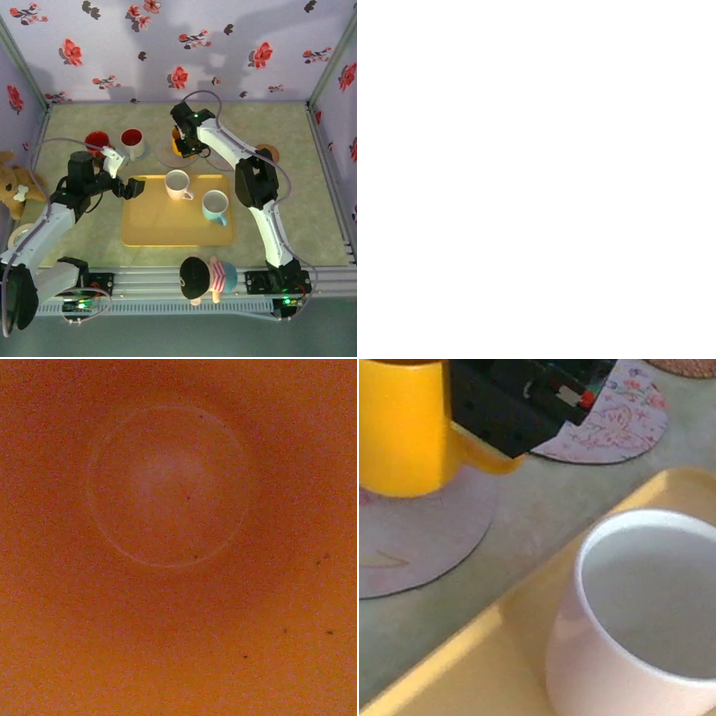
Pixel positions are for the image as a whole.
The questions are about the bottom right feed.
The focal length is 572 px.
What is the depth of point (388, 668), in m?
0.29
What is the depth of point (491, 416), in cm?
27.1
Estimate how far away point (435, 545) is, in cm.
34.4
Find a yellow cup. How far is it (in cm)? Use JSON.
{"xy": [384, 392], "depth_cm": 26.8}
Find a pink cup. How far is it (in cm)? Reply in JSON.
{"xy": [674, 625], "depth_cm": 27.1}
